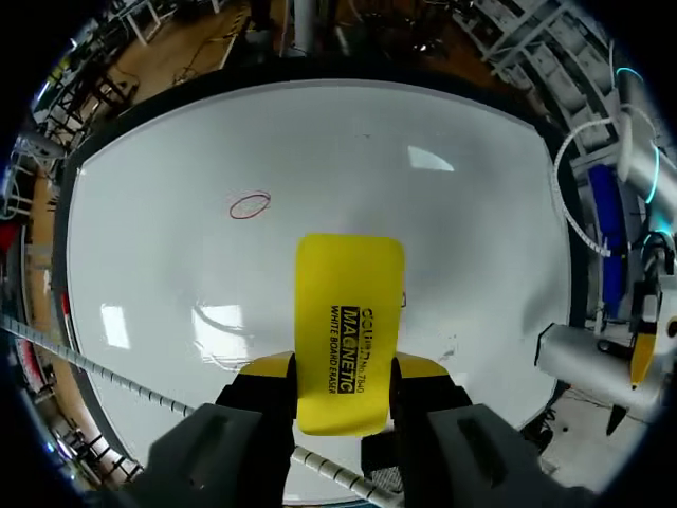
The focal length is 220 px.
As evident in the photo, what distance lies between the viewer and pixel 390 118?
0.210m

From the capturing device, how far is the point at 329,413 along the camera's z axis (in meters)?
0.087

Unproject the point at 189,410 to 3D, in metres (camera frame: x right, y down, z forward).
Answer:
(-0.179, 0.176, 0.167)

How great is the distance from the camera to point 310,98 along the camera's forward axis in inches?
7.87

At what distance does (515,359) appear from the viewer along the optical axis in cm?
22.5

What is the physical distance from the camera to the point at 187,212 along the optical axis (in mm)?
180

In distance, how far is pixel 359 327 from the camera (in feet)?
0.292

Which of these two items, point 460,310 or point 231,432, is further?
point 460,310

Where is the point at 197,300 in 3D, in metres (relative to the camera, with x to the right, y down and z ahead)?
(-0.141, 0.039, 0.178)

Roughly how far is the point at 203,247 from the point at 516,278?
36.3cm

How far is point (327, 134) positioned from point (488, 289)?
0.803 feet

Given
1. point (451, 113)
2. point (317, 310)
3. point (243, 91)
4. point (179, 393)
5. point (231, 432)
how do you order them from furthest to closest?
1. point (451, 113)
2. point (243, 91)
3. point (179, 393)
4. point (317, 310)
5. point (231, 432)

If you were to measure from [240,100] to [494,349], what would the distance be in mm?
433

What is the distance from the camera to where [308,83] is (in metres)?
0.201

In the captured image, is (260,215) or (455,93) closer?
(260,215)

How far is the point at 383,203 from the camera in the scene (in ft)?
0.672

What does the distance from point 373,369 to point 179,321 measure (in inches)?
7.83
